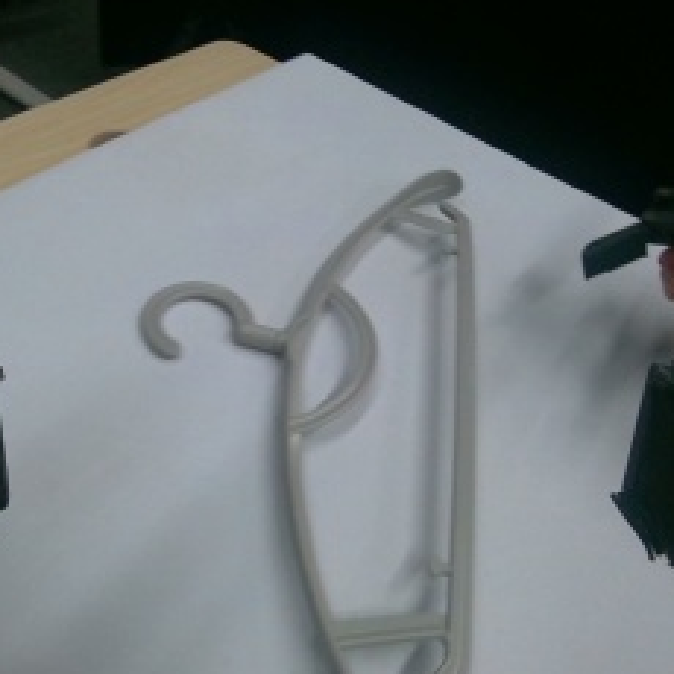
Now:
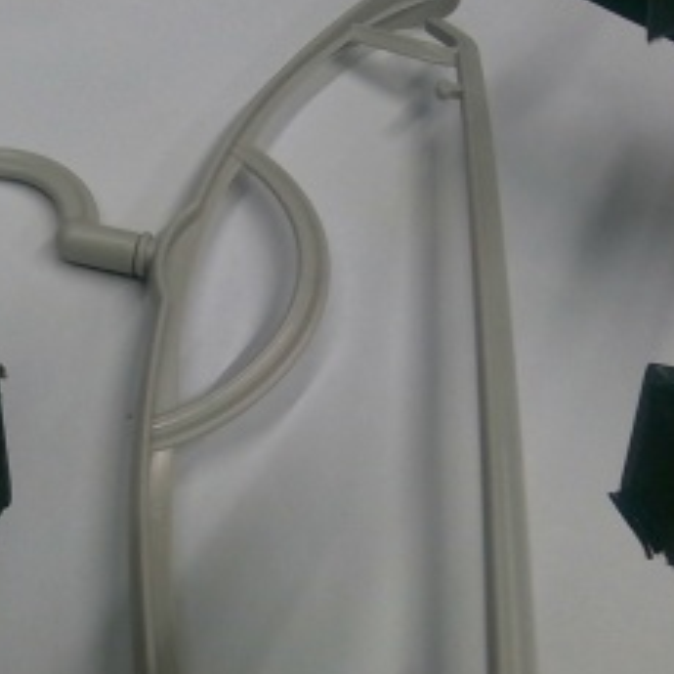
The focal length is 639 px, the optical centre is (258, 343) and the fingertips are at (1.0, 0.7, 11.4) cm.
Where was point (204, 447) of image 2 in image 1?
[315, 435]
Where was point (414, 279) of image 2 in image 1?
[426, 359]
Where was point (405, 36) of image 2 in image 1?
[425, 214]
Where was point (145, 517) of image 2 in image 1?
[289, 464]
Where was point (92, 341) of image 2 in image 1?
[255, 383]
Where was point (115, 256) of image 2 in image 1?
[265, 341]
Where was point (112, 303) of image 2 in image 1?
[263, 366]
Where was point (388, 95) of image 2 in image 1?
[415, 249]
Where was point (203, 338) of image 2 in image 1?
[311, 384]
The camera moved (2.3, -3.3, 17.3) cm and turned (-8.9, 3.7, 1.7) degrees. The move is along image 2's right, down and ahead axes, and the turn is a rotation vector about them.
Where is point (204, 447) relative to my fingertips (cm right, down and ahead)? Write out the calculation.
Match in image 1: (315, 435)
Lens distortion: small
Corrected for the turn = (315, 435) rotated by (8.9, -3.7, -1.7) degrees = (274, 334)
Shift in y = 334 − 447 = -113 px
Pixels from centre = 334 − 343 = -9 px
Depth = (focal length × move down − pixels from centre × move ahead) / shift = (639 × (-3.3) − (-9) × 17.3) / (-113) = (-2108.7 − (-155.7)) / (-113) = -1953 / (-113) = 17.3 cm
Right of the camera = (x − centre x) × depth / focal length = (204 − 258) × 17.3 / 639 = -1.5 cm
Down from the camera = (y − centre y) × depth / focal length = (447 − 343) × 17.3 / 639 = 2.8 cm
From the fingertips = (right, down, depth) − fingertips = (-1.5, 2.8, 17.3) − (1.0, 0.7, 11.4) = (-2.5, 2.1, 5.9) cm
If I closed now, would that point be between the fingertips? no
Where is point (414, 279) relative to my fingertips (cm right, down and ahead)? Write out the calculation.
Match in image 1: (426, 359)
Lens distortion: small
Corrected for the turn = (426, 359) rotated by (8.9, -3.7, -1.7) degrees = (383, 255)
Shift in x = 383 − 414 = -31 px
Pixels from centre = 383 − 258 = 125 px
Depth = (focal length × move right − pixels from centre × move ahead) / shift = (639 × 2.3 − 125 × 17.3) / (-31) = (1469.7 − 2162.5) / (-31) = -692.8 / (-31) = 22.3 cm
Right of the camera = (x − centre x) × depth / focal length = (414 − 258) × 22.3 / 639 = 5.4 cm
Down from the camera = (y − centre y) × depth / focal length = (279 − 343) × 22.3 / 639 = -2.2 cm
From the fingertips = (right, down, depth) − fingertips = (5.4, -2.2, 22.3) − (1.0, 0.7, 11.4) = (4.4, -2.9, 10.9) cm
If I closed now, would that point be between the fingertips? no
